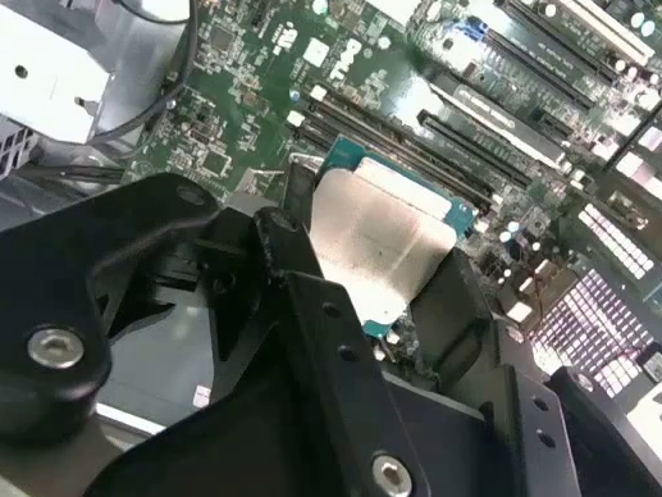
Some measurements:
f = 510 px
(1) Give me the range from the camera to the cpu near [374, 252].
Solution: 14.4 cm
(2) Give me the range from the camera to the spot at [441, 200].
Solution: 13.9 cm
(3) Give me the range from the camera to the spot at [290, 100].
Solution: 32.8 cm
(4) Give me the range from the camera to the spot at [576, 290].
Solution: 35.2 cm
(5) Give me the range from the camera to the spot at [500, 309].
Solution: 38.5 cm
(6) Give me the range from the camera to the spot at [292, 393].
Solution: 7.6 cm
